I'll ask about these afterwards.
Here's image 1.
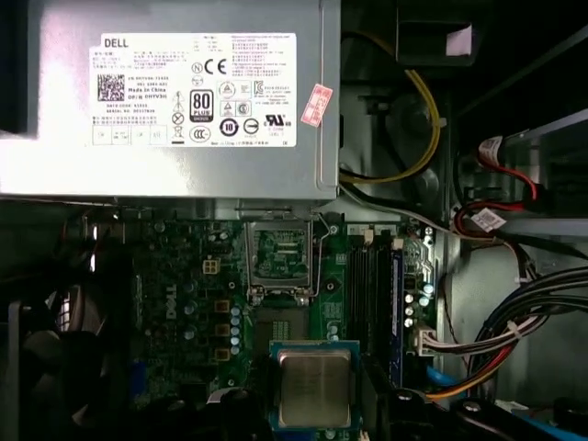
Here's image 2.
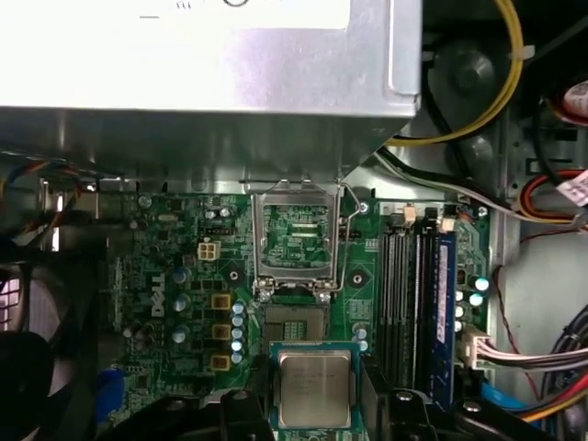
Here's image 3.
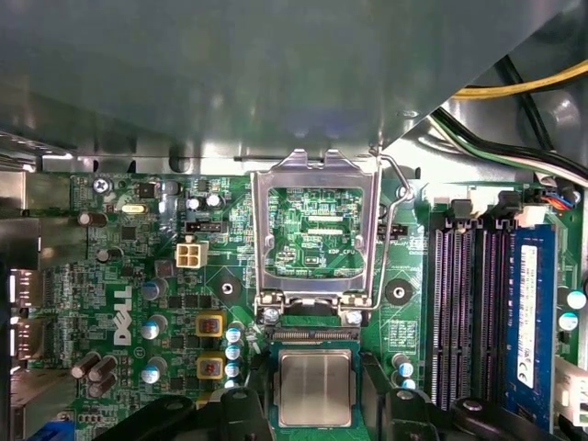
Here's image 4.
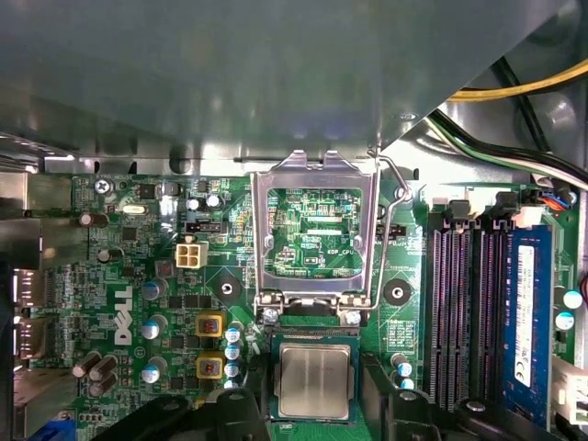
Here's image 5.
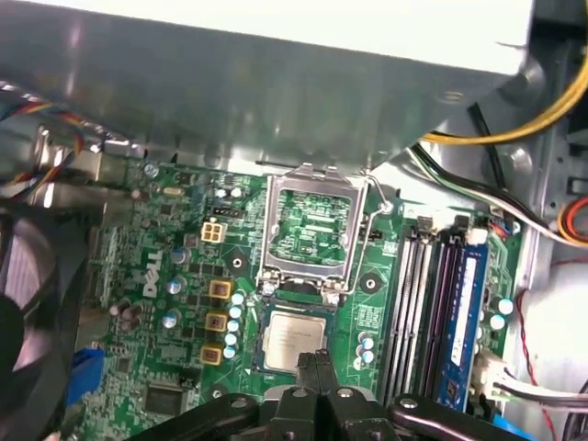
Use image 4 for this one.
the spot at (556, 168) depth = 153 millimetres
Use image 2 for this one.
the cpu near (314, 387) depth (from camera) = 146 millimetres
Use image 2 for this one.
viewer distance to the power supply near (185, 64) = 79 millimetres
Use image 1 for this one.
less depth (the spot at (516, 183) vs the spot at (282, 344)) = The spot at (282, 344)
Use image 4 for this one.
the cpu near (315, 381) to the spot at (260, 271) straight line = 52 millimetres
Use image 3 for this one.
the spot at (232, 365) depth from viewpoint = 153 millimetres
